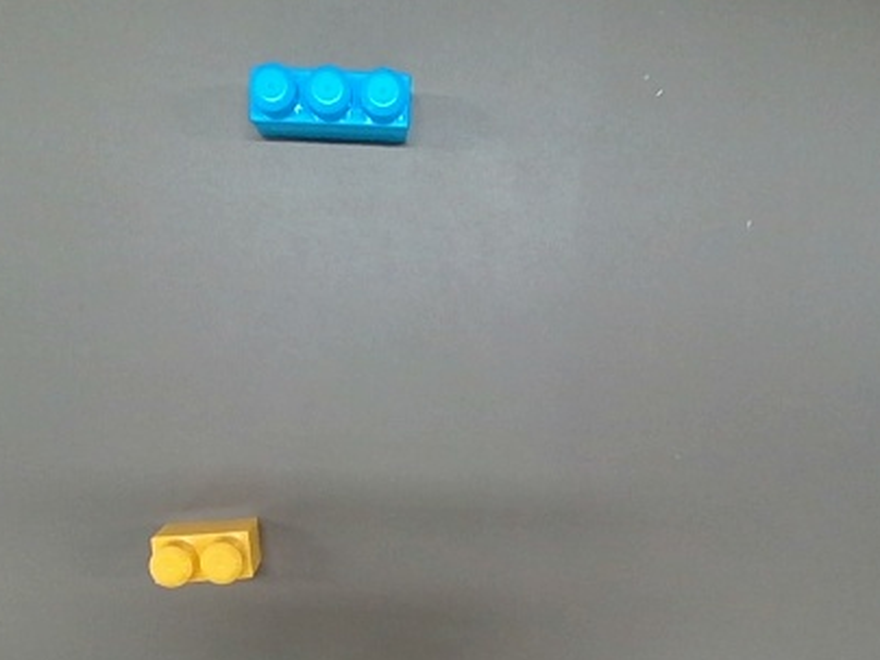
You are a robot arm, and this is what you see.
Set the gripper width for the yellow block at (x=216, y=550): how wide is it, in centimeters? 3.7 centimeters.
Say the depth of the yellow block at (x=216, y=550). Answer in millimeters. 525 millimeters.
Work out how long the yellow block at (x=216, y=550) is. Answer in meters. 0.066 meters.
